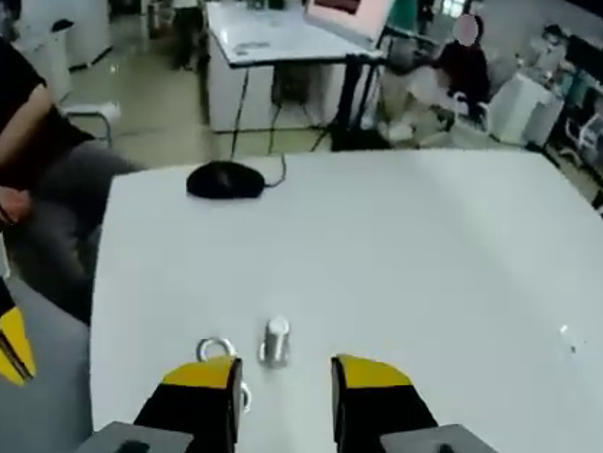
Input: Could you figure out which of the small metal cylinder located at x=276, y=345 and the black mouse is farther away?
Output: It would be the black mouse.
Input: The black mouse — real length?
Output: I make the black mouse about 11.5 centimetres.
